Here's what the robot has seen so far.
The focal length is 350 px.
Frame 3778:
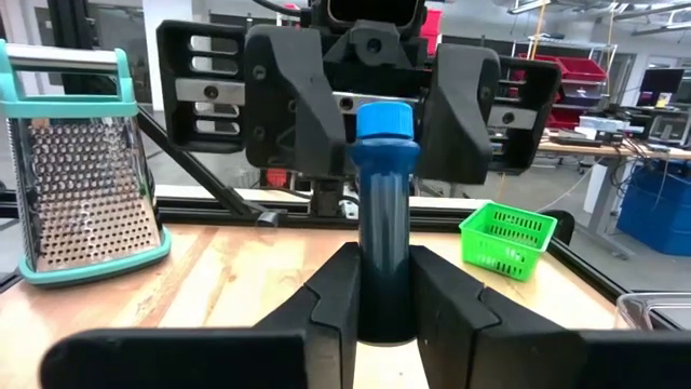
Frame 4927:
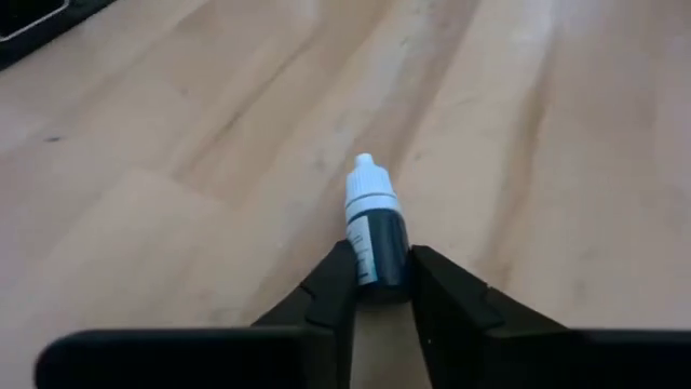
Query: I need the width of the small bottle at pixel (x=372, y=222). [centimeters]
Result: 1.8
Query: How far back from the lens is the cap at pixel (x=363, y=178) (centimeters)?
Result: 11.6
